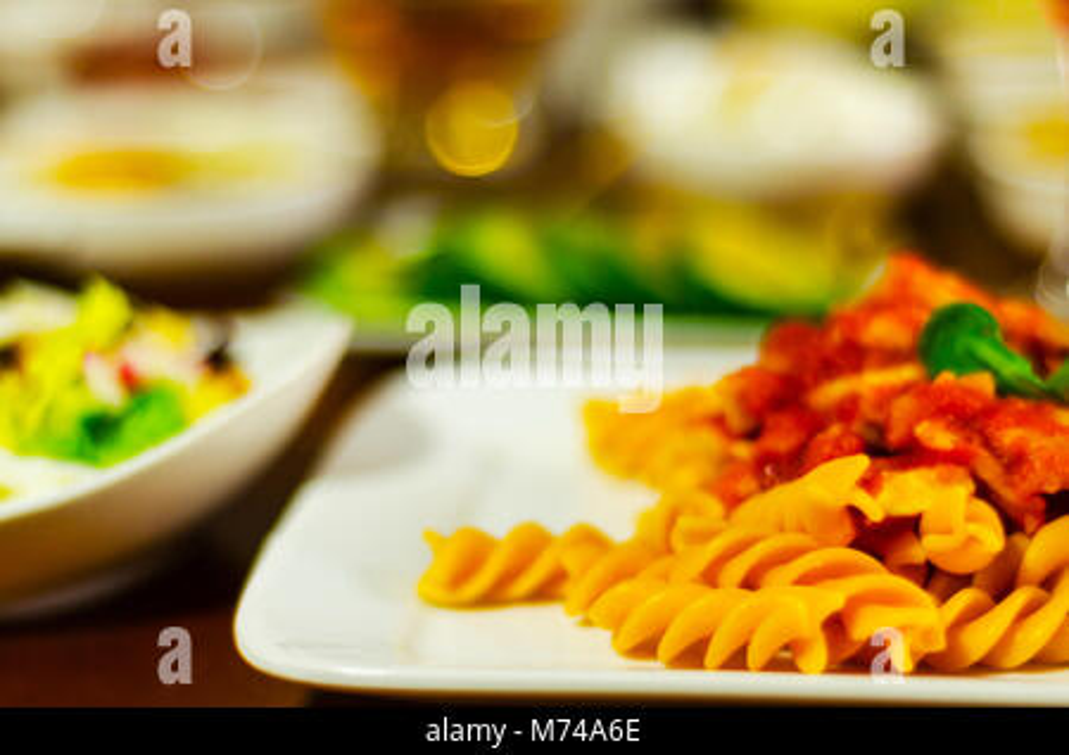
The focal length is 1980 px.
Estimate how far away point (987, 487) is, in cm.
33.0
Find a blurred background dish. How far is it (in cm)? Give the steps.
Location: (768, 115)
Edges: (604, 93), (941, 136)
Apparent size = sqrt((941 - 604)^2 + (136 - 93)^2) = 340 px
Physical size ≈ 10.5 cm
Depth = focal length * physical size / apparent size = 1980 * 10.5 / 340 = 61.1 cm
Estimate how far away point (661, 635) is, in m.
0.323
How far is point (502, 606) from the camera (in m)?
0.342
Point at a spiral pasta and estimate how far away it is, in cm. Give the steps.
Location: (818, 570)
Edges: (680, 554), (939, 618)
Apparent size = sqrt((939 - 680)^2 + (618 - 554)^2) = 267 px
Physical size ≈ 4.4 cm
Depth = focal length * physical size / apparent size = 1980 * 4.4 / 267 = 32.6 cm
